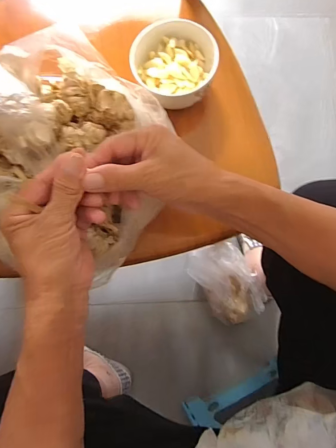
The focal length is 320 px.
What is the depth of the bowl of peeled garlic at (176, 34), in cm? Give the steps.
Edge pixels: (174, 19), (174, 110)
Actual size ≈ 11.5 cm
Size in pixels = 110 - 19 = 91 px
Depth = focal length × actual size / size in pixels = 320 × 11.5 / 91 = 40.4 cm
